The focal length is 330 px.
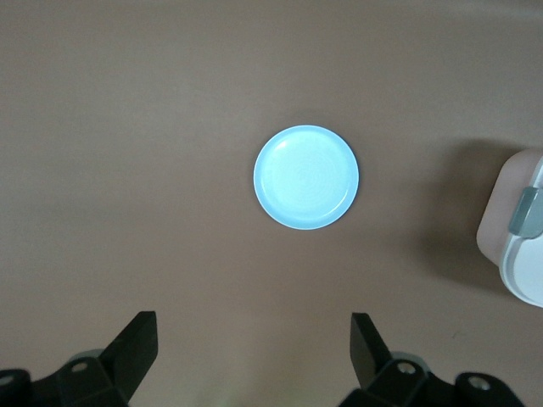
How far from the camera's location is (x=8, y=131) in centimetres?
66.3

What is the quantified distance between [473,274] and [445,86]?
0.338 m

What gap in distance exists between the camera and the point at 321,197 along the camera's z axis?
60.0cm

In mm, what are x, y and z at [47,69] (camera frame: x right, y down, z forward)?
(-437, -265, 630)

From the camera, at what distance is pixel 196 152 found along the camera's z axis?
62.2cm

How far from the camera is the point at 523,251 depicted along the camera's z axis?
430 millimetres

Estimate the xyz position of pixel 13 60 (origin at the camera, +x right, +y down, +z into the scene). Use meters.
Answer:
(-0.505, -0.285, 0.635)

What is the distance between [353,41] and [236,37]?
0.203 metres

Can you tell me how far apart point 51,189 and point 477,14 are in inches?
33.29

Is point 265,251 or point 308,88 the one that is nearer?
point 308,88

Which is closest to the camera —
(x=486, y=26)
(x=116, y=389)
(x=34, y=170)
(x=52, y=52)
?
(x=116, y=389)

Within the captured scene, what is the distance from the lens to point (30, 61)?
631mm

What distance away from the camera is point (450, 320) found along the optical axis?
0.618 metres

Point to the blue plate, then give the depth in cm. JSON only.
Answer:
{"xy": [305, 177], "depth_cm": 59.8}

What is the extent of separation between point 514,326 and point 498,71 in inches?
17.98

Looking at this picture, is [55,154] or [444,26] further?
[55,154]

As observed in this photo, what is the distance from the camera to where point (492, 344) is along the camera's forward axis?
2.020ft

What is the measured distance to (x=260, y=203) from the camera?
624 millimetres
